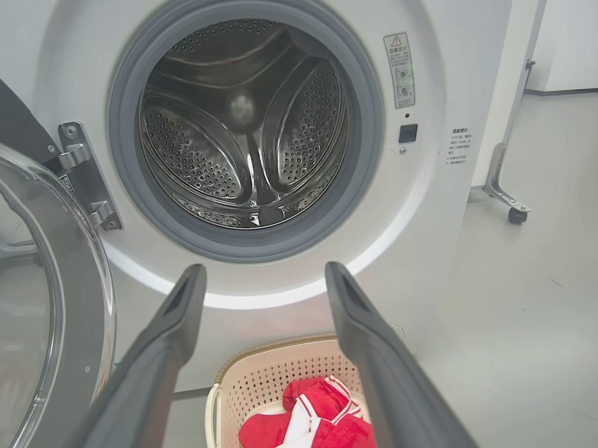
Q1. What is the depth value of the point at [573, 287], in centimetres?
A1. The camera is 78.8 centimetres from the point at [573, 287].

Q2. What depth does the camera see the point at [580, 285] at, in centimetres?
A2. Roughly 79.1 centimetres from the viewpoint.

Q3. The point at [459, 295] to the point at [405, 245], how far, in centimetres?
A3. approx 42.5 centimetres

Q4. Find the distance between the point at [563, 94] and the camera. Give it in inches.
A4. That's 113.9 inches.

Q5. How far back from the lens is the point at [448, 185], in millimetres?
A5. 405 millimetres.

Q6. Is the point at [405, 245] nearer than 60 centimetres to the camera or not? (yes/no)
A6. yes

